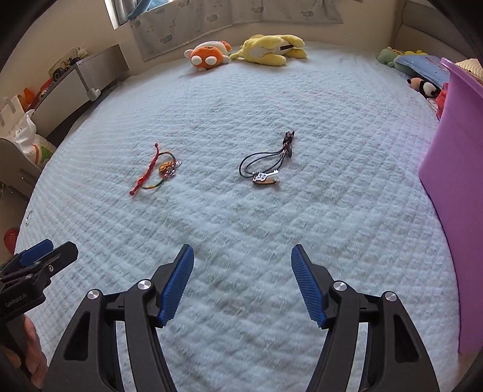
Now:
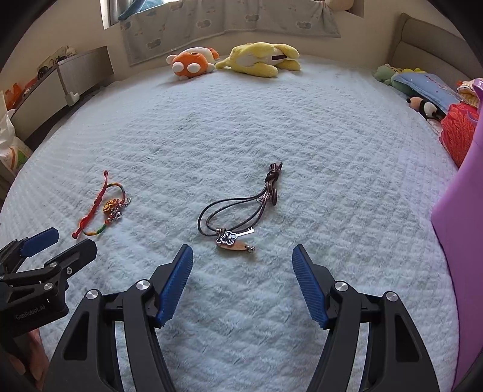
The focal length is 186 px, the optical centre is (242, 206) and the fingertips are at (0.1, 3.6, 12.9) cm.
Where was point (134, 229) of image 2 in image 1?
[188, 180]
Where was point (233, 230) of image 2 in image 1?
[264, 172]
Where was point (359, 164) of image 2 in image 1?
[353, 132]
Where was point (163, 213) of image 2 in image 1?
[211, 167]
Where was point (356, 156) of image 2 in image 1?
[352, 127]
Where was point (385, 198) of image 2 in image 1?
[374, 155]
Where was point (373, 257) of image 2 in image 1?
[364, 194]
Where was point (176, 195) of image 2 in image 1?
[219, 155]
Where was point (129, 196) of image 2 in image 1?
[179, 160]
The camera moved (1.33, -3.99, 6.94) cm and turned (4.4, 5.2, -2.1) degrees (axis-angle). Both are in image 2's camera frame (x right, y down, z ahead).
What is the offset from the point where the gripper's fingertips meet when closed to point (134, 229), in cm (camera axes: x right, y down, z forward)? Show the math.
Match in image 1: (188, 180)
Lens distortion: too large to triangulate
Depth ≈ 14.9 cm
Right of the camera ≈ -10.0 cm
Down from the camera ≈ 2.1 cm
Offset = (right, down, depth) - fingertips = (-10.0, 2.1, 14.9) - (0.1, 3.6, 12.9) = (-10.1, -1.5, 2.0) cm
Would closing now pinch that exact spot? no
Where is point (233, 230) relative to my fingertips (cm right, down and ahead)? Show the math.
Match in image 1: (264, 172)
Lens distortion: small
Corrected for the turn = (264, 172) rotated by (-4.4, -5.2, 2.1) degrees = (248, 187)
Parallax in y = 187 - 230 = -43 px
Pixels from centre = 187 - 206 = -19 px
Depth = (focal length · move down - pixels from centre · move ahead) / parallax = (186 · (-3.99) - (-19) · 6.94) / (-43) = (-742.14 - (-131.86)) / (-43) = -610.28 / (-43) = 14.2 cm
Right of the camera = (x - centre x) · depth / focal length = (233 - 242) · 14.2 / 186 = -0.7 cm
Down from the camera = (y - centre y) · depth / focal length = (230 - 206) · 14.2 / 186 = 1.8 cm
Offset = (right, down, depth) - fingertips = (-0.7, 1.8, 14.2) - (0.1, 3.6, 12.9) = (-0.8, -1.8, 1.3) cm
Would closing now pinch that exact spot? no
